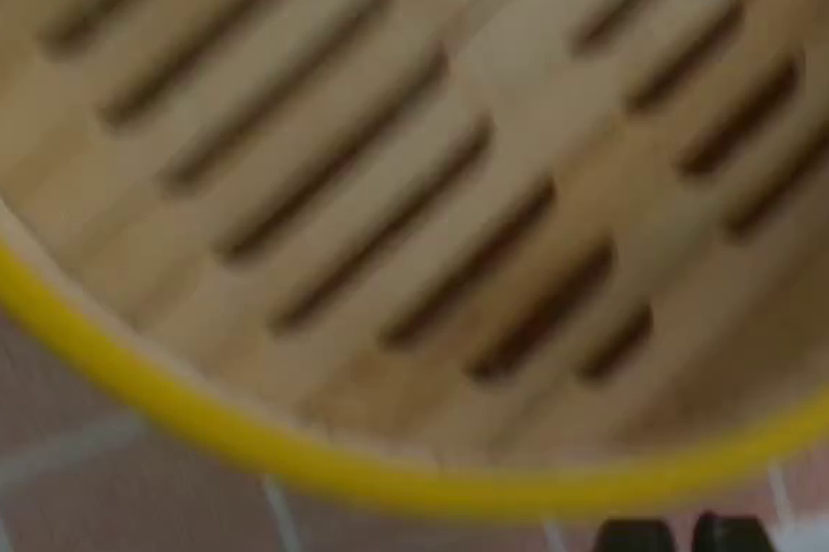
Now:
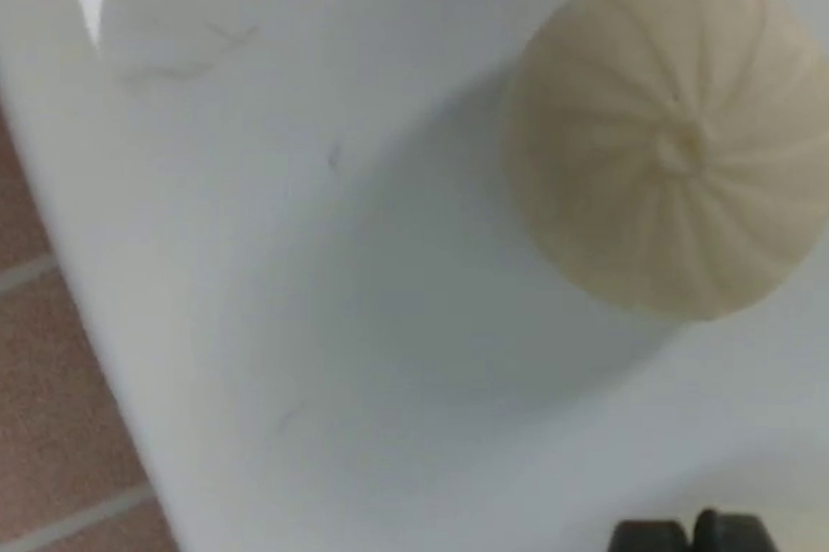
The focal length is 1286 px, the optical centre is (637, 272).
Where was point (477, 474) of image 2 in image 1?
out of view
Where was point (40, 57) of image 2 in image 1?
out of view
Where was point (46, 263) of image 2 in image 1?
out of view
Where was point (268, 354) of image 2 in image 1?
out of view
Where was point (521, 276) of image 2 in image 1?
out of view
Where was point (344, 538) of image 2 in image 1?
out of view
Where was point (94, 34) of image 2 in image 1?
out of view
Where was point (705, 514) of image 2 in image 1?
on the gripper
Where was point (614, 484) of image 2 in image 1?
out of view
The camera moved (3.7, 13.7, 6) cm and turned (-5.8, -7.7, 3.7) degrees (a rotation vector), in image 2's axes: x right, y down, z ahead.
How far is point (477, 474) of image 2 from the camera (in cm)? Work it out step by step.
Match in image 1: out of view, so can't triangulate
Depth by eye ≈ 21.3 cm
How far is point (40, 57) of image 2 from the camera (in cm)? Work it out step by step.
Match in image 1: out of view, so can't triangulate
Depth by eye ≈ 19.4 cm
